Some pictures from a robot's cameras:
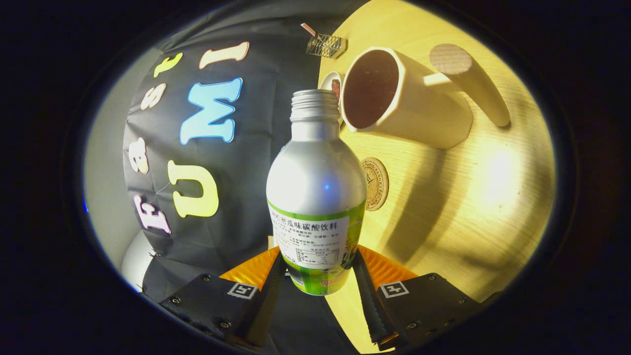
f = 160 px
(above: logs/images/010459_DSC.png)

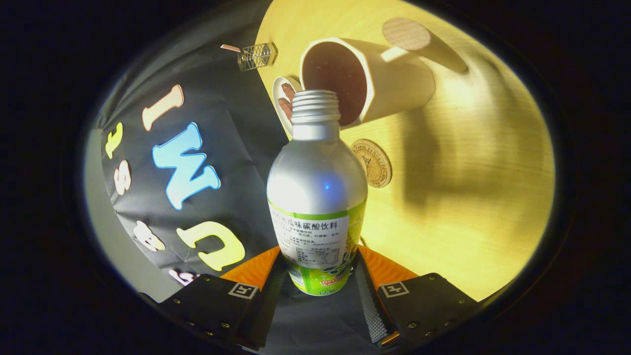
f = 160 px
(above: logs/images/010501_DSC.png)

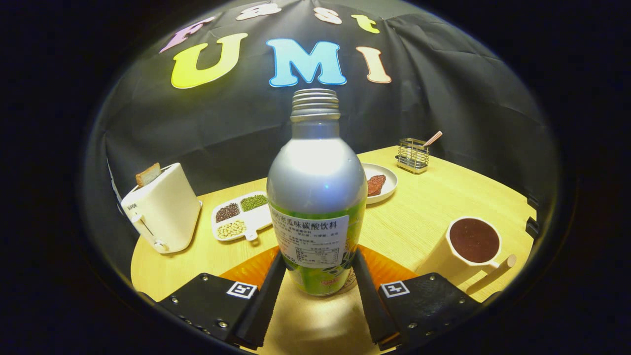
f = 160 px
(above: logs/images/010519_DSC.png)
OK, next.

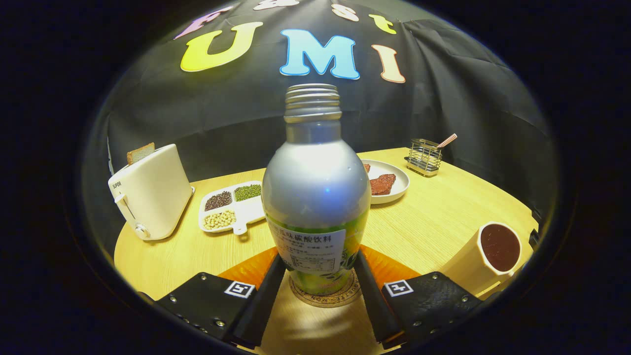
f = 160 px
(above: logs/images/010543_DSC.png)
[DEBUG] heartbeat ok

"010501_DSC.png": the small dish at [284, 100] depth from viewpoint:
0.401 meters
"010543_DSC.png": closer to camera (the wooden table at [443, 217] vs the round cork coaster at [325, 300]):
the round cork coaster
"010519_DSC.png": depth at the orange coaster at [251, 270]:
0.094 meters
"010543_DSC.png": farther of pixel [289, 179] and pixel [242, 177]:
pixel [242, 177]
